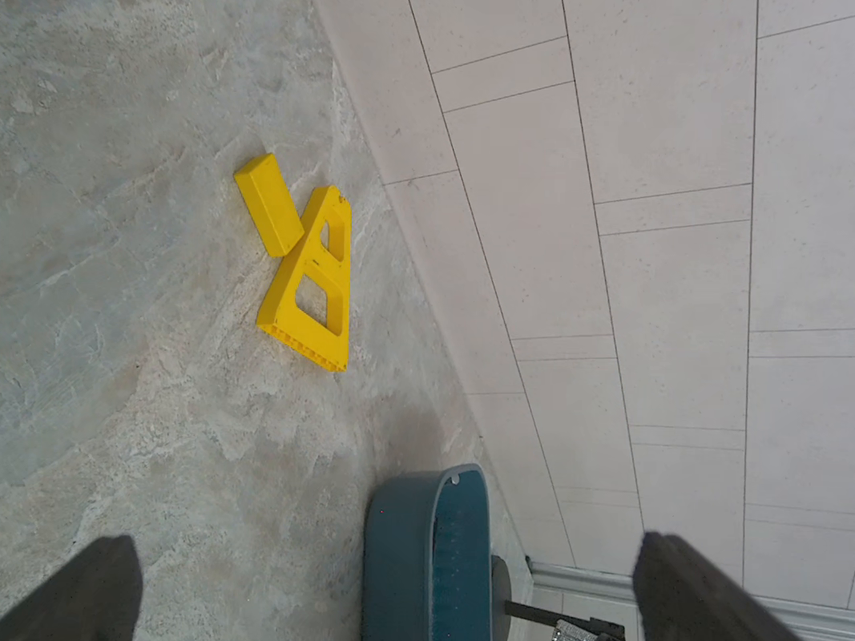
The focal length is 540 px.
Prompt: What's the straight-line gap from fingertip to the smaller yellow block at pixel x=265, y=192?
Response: roughly 27.8 cm

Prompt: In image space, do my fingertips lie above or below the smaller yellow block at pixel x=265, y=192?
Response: below

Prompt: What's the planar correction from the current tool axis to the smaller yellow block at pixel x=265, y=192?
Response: left by 8.2 cm / down by 3.9 cm

